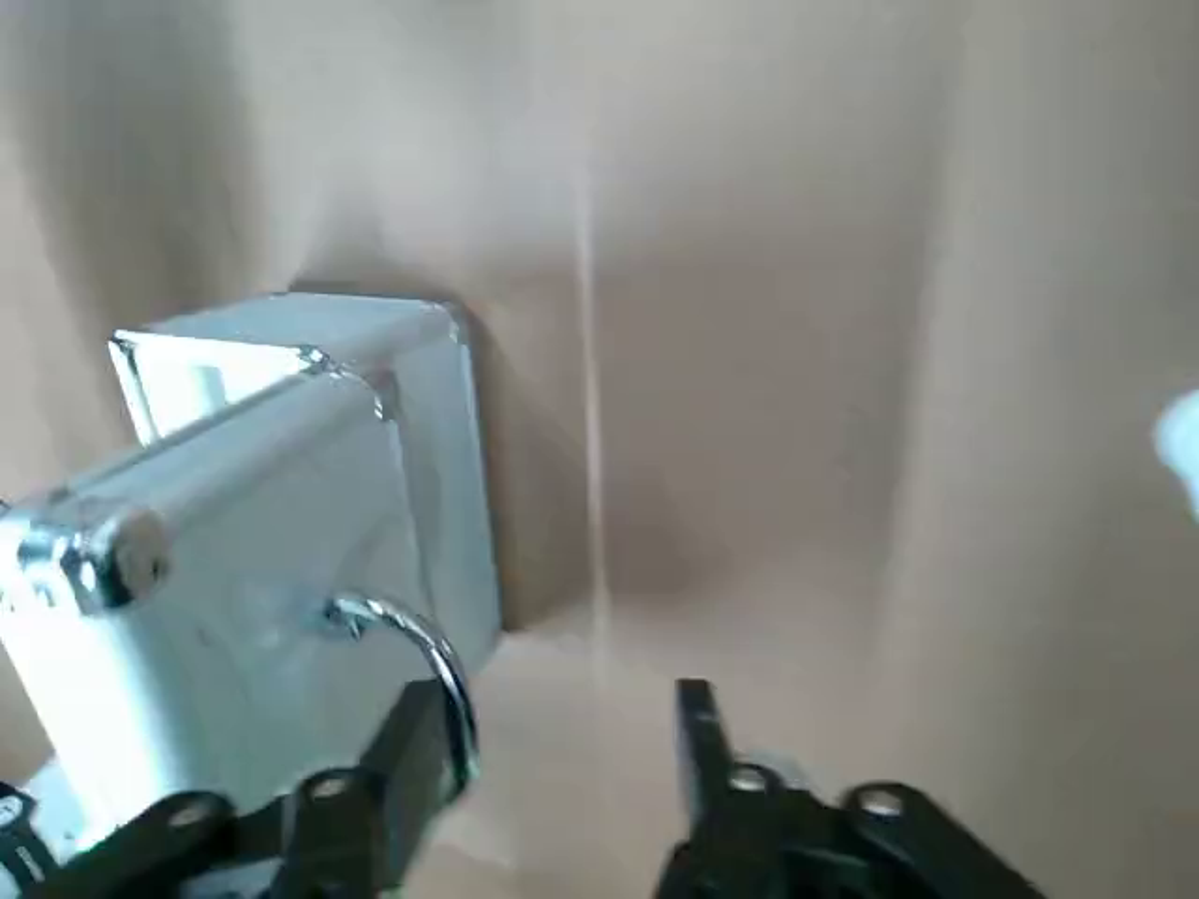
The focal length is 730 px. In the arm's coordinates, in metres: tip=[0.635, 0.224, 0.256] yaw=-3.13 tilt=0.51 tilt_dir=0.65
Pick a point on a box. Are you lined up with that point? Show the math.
Box: pixel (283, 508)
Going straight down, the gripper lands at: (789, 378)
Gap right in the picture ≈ -0.149 m
Gap up in the picture ≈ -0.013 m
Picture right, in the arm's axes = (cos(yaw), sin(yaw)) = (cos(-3.13), sin(-3.13)) = (-1.000, -0.012)
Picture up, in the arm's axes = (-sin(yaw), cos(yaw)) = (0.012, -1.000)
Move = gap right × picture right + gap up × picture up = -0.149 × (-1.000, -0.012) + (-0.013) × (0.012, -1.000) = (0.149, 0.015) m
Target = tip + move = (0.635, 0.224) + (0.149, 0.015) = (0.784, 0.239) m
Length of the move = √(0.149² + 0.015²) = 0.150 m
Lined up (within 0.02 m)? 0.150 ≥ 0.02, so no
